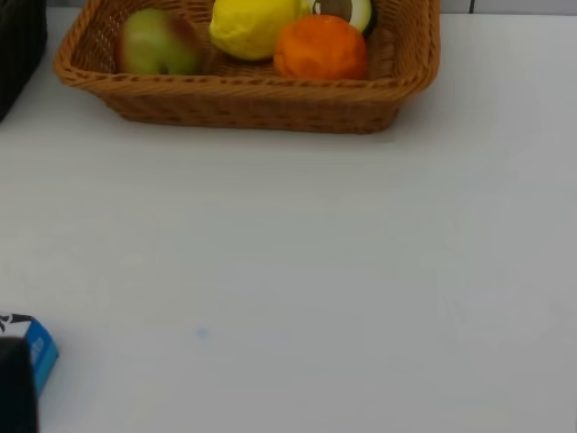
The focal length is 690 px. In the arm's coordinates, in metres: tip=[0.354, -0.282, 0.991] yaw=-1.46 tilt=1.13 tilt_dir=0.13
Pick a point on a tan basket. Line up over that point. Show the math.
Tan basket: at (258, 103)
Where the gripper would land: below the image
Offset right in the image ≈ -0.036 m
Offset up in the image ≈ 0.345 m
Image right, in the arm's axes = (cos(yaw), sin(yaw)) = (cos(-1.46), sin(-1.46)) = (0.111, -0.994)
Image up, in the arm's axes = (-sin(yaw), cos(yaw)) = (0.994, 0.111)
Move = offset right · image right + offset up · image up = -0.036 · (0.111, -0.994) + 0.345 · (0.994, 0.111) = (0.339, 0.074) m
Target = tip + move = (0.354, -0.282) + (0.339, 0.074) = (0.693, -0.208) m
Length of the move = √(0.339² + 0.074²) = 0.347 m
Already lined up (within 0.02 m)? 0.347 ≥ 0.02, so no
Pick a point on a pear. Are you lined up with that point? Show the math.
Pear: at (159, 41)
Where the gripper would land: below the image
Offset right in the image ≈ -0.109 m
Offset up in the image ≈ 0.384 m
Image right, in the arm's axes = (cos(yaw), sin(yaw)) = (cos(-1.46), sin(-1.46)) = (0.111, -0.994)
Image up, in the arm's axes = (-sin(yaw), cos(yaw)) = (0.994, 0.111)
Move = offset right · image right + offset up · image up = -0.109 · (0.111, -0.994) + 0.384 · (0.994, 0.111) = (0.370, 0.151) m
Target = tip + move = (0.354, -0.282) + (0.370, 0.151) = (0.724, -0.131) m
Length of the move = √(0.370² + 0.151²) = 0.400 m
Lined up (within 0.02 m)? 0.400 ≥ 0.02, so no
